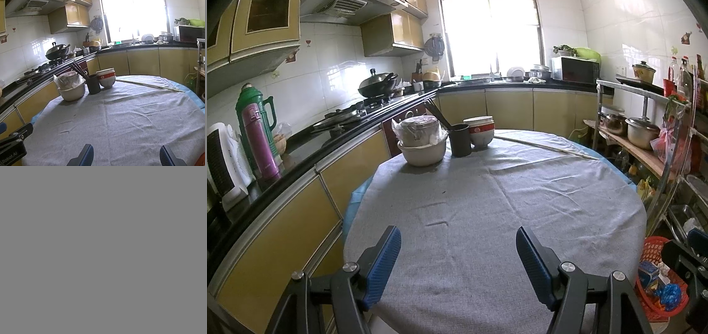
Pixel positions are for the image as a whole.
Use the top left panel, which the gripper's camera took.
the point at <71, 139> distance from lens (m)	0.42
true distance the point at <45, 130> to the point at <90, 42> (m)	1.89
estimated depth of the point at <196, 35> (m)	1.41
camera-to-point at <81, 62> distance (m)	1.44
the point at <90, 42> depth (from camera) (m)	2.17
